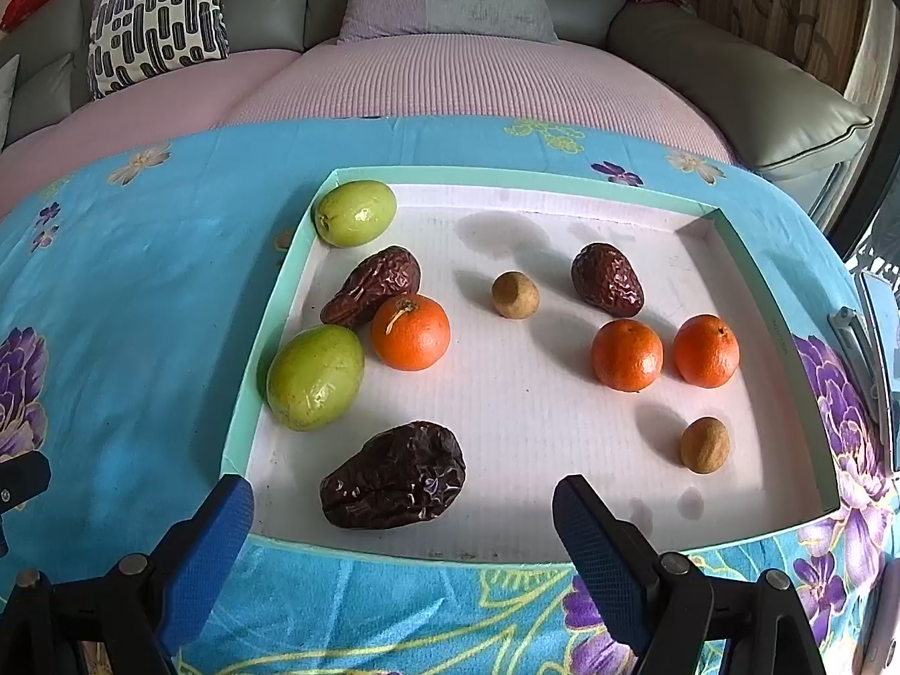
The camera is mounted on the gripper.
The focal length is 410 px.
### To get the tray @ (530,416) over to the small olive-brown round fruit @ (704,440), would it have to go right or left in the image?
Right.

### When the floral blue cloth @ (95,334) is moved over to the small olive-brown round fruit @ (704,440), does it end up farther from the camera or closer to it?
Closer.

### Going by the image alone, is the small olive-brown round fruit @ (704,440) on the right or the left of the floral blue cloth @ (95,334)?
Right.

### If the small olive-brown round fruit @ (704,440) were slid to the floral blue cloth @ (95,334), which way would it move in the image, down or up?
Up.

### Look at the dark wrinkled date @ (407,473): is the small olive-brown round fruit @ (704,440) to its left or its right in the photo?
Right.

